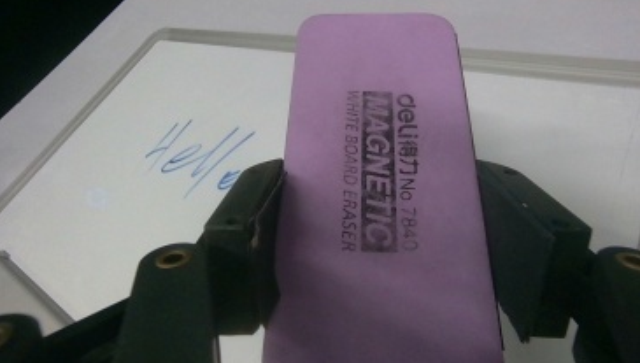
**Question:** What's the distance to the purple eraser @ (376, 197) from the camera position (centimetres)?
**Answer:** approx. 8.6 cm

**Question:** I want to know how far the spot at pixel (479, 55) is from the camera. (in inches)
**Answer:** approx. 8.9 in

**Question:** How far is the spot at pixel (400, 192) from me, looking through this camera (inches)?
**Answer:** approx. 3.4 in

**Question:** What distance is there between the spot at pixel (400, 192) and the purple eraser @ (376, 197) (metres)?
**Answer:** approx. 0.006 m

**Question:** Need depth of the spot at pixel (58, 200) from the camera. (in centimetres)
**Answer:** approx. 31.4 cm

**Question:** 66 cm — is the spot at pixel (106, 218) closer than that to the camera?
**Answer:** yes

